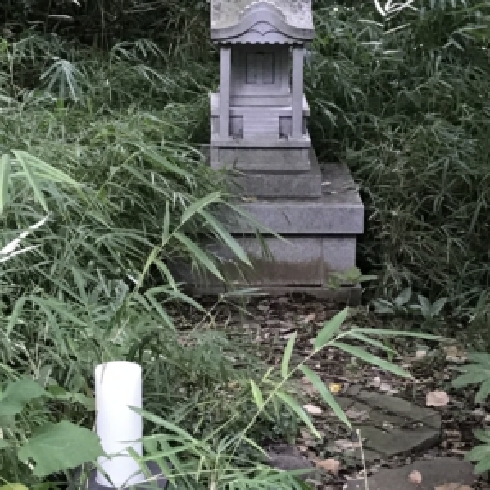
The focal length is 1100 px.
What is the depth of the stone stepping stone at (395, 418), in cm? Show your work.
Edge pixels: (337, 400), (441, 428)
Physical span ≈ 32.0 cm
Span in pixels = √((441 − 337)² + (428 − 400)²) = 108 px
Depth = focal length × physical span / span in pixels = 1100 × 32.0 / 108 = 325.9 cm
